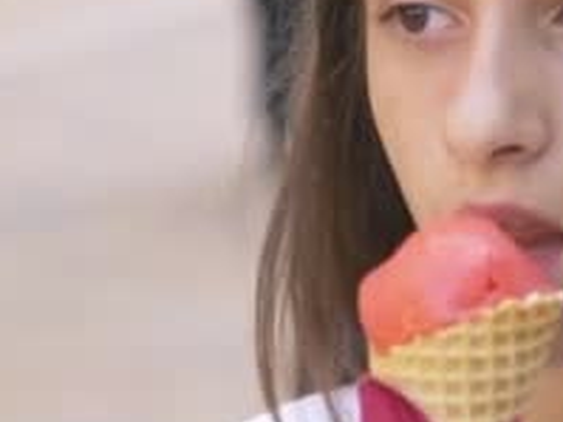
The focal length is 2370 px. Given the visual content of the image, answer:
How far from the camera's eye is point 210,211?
9.51 metres

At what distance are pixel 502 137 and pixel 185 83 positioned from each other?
36.4ft

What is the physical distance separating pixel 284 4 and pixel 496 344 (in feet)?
2.77

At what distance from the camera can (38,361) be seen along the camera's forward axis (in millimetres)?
7492

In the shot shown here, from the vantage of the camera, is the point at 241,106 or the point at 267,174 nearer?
the point at 267,174

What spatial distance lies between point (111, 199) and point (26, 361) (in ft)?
7.72

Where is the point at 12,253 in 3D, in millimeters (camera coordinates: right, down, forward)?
(-1005, 158, 8889)

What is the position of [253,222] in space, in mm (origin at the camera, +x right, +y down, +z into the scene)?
(-112, 45, 9445)

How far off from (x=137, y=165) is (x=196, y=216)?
1.14 metres

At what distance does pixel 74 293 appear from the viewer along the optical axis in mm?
8322

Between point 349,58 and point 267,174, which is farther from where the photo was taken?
point 267,174

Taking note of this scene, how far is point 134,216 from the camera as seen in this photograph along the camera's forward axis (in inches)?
372

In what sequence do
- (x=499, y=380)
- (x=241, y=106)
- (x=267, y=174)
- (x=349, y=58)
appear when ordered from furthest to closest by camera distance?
(x=241, y=106)
(x=267, y=174)
(x=349, y=58)
(x=499, y=380)

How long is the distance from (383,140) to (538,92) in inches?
8.0

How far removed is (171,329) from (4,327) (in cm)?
58

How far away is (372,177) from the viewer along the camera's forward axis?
1.93 metres

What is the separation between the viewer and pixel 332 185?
1931mm

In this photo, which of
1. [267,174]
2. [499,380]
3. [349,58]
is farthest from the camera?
[267,174]

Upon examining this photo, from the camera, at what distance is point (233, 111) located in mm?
11795

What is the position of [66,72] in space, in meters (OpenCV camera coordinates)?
(-1.19, -0.77, 13.17)

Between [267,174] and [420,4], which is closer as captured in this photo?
[420,4]

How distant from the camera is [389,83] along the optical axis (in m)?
1.69

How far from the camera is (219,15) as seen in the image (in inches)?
602
